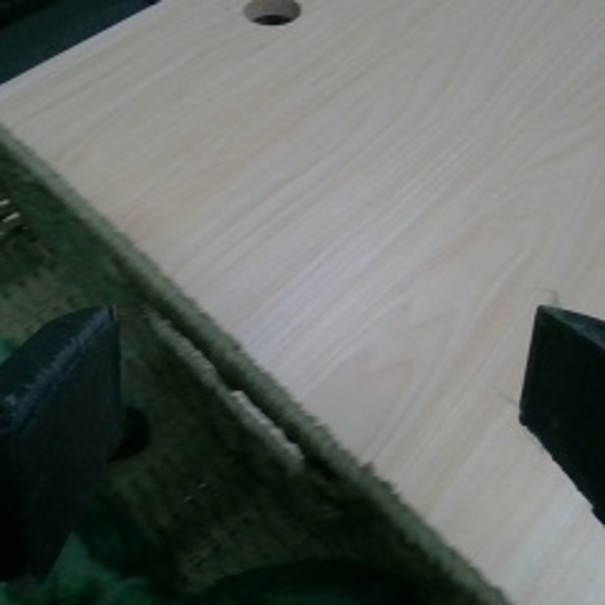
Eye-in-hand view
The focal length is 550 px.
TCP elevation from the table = 15.4 cm.
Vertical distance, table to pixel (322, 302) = 0.0 cm.
